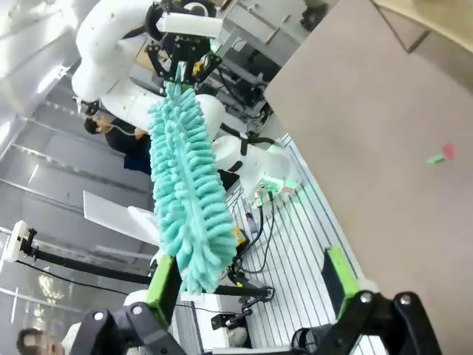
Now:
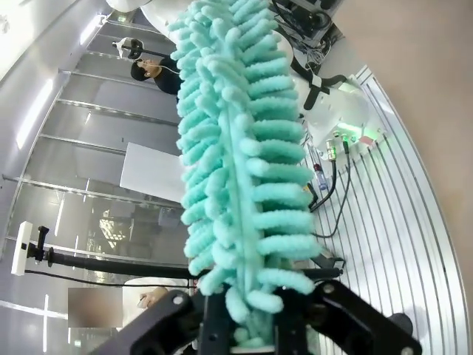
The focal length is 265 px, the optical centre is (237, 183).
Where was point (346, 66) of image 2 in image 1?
[281, 134]
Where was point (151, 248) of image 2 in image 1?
[93, 303]
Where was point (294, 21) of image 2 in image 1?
[237, 92]
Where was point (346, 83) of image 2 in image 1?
[274, 146]
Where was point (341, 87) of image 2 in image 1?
[269, 149]
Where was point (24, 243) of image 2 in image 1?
[19, 236]
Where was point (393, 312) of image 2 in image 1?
[320, 323]
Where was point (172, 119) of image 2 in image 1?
[118, 179]
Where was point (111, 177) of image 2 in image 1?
[55, 230]
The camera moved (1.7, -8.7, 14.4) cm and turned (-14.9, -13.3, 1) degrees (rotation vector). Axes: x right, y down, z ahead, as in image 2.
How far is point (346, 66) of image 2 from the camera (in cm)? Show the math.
In image 1: (281, 134)
Lens distortion: too large to triangulate
Depth ≈ 180.7 cm
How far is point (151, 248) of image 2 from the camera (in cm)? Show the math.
In image 1: (93, 303)
Lens distortion: too large to triangulate
Depth ≈ 255.6 cm
